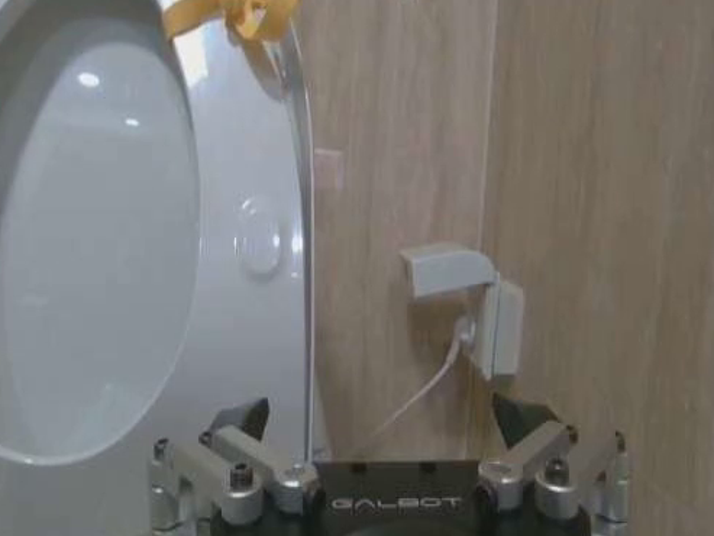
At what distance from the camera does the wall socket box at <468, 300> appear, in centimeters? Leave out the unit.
61.3
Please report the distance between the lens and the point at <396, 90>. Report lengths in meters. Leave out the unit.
0.636
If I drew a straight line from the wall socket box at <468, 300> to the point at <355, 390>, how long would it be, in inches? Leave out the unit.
6.8
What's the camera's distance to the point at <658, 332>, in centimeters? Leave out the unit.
37.2
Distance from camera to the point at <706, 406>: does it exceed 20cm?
Yes.
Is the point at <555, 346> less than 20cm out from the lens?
No.
